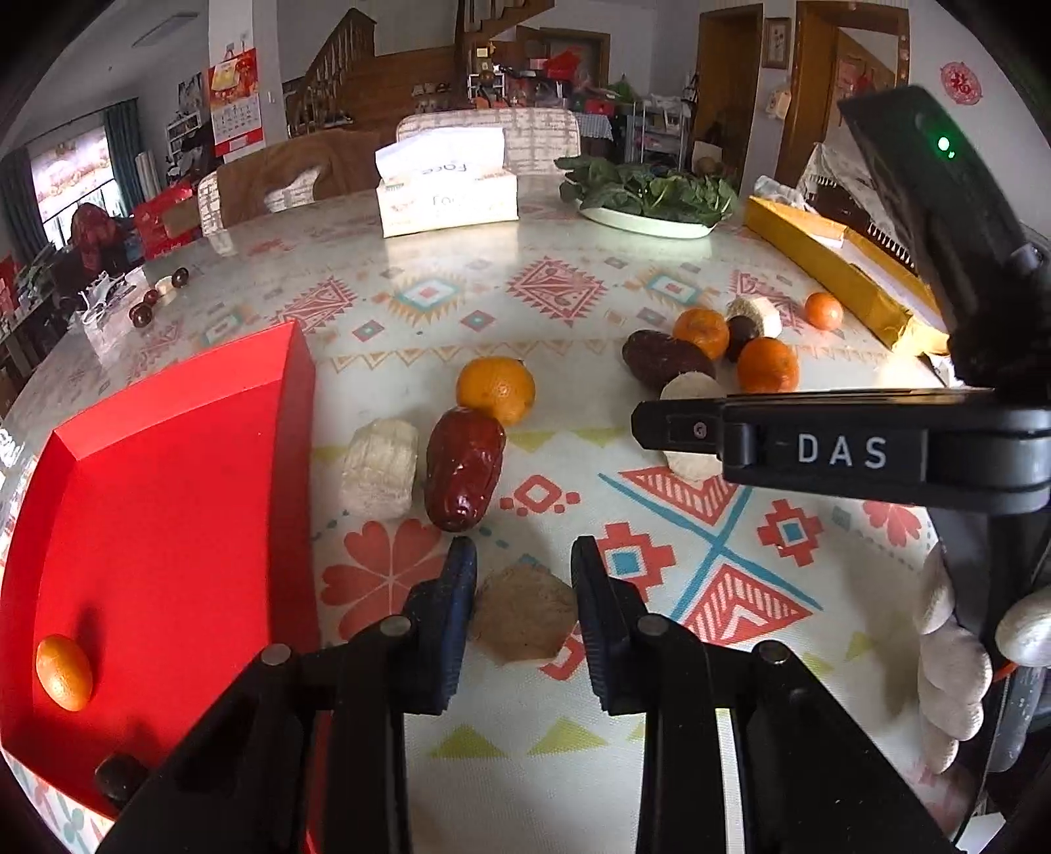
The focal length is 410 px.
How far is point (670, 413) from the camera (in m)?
0.137
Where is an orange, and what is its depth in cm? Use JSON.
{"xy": [496, 389], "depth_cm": 16.0}
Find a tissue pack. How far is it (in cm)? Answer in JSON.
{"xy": [447, 191], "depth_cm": 33.4}
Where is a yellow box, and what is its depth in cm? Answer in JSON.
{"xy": [833, 270], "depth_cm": 30.4}
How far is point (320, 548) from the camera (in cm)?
14.1
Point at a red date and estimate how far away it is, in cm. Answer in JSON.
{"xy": [464, 468], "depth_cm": 13.7}
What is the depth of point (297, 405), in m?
0.166
